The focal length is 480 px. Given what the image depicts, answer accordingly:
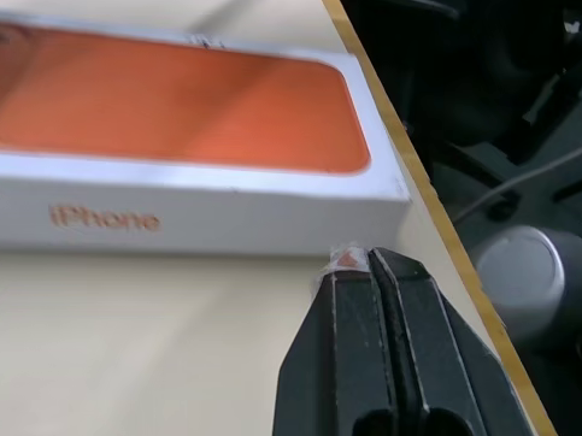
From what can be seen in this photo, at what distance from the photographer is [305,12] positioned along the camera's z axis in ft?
0.901

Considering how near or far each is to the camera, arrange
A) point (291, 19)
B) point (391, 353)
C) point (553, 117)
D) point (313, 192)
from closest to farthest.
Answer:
point (391, 353) < point (313, 192) < point (291, 19) < point (553, 117)

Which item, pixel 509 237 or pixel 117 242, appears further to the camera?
pixel 509 237

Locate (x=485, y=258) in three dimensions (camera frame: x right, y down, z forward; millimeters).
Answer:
(158, 33, 379)

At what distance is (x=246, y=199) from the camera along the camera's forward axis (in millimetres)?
128

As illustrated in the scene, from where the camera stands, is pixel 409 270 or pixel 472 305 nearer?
pixel 409 270

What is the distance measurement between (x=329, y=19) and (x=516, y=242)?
0.721ft

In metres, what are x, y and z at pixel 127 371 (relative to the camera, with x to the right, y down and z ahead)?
(-0.040, 0.038, 0.117)

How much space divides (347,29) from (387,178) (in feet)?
0.541

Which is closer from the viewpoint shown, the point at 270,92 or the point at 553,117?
the point at 270,92

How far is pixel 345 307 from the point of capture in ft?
0.226

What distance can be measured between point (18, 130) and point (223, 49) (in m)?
0.075

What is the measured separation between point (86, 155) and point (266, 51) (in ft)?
0.266

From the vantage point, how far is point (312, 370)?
62mm

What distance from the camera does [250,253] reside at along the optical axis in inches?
5.59

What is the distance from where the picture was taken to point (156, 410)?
0.113 meters

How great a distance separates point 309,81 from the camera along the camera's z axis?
0.553 ft

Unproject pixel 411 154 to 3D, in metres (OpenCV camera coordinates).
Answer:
(0.050, -0.026, 0.198)

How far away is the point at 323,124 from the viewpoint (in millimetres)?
152

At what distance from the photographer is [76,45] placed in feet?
0.545

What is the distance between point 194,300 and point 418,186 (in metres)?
0.100

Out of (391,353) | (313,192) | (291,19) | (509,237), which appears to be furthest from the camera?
(509,237)

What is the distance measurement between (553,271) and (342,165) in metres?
0.256
